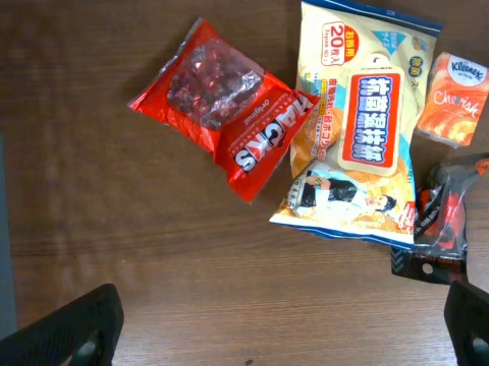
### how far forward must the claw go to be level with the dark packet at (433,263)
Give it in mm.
181 millimetres or so.

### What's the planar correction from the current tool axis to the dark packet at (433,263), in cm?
Move the gripper 14.3 centimetres to the right and 13.7 centimetres down.

